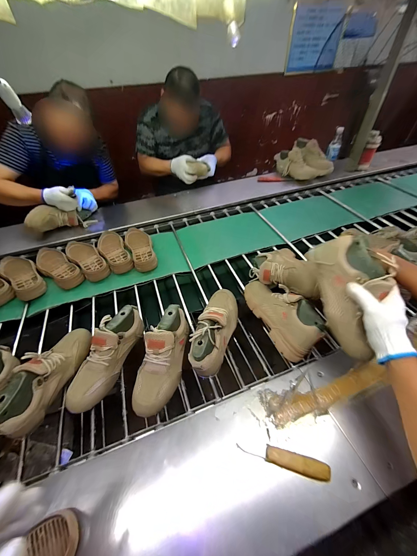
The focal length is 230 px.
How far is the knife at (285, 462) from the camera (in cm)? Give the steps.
Edge pixels: (236, 443), (331, 475)
Physical span across the line of sight ≈ 18.6 cm
Span in the image = sqrt((331 - 236)^2 + (475 - 443)^2) = 100 px
Depth = focal length * physical span / span in the image = 230 * 18.6 / 100 = 42.8 cm
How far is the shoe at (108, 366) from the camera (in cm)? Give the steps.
Edge pixels: (132, 305), (72, 414)
Physical span across the line of sight ≈ 30.8 cm
Span in the image = sqrt((132 - 72)^2 + (414 - 305)^2) = 124 px
Depth = focal length * physical span / span in the image = 230 * 30.8 / 124 = 57.1 cm
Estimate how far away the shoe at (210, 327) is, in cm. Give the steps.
Edge pixels: (229, 290), (197, 374)
Physical span across the line of sight ≈ 24.0 cm
Span in the image = sqrt((229 - 197)^2 + (374 - 290)^2) = 90 px
Depth = focal length * physical span / span in the image = 230 * 24.0 / 90 = 61.3 cm
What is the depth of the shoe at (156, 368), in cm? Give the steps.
Edge pixels: (173, 304), (150, 417)
Physical span across the line of sight ≈ 28.0 cm
Span in the image = sqrt((173 - 150)^2 + (417 - 304)^2) = 115 px
Depth = focal length * physical span / span in the image = 230 * 28.0 / 115 = 56.0 cm
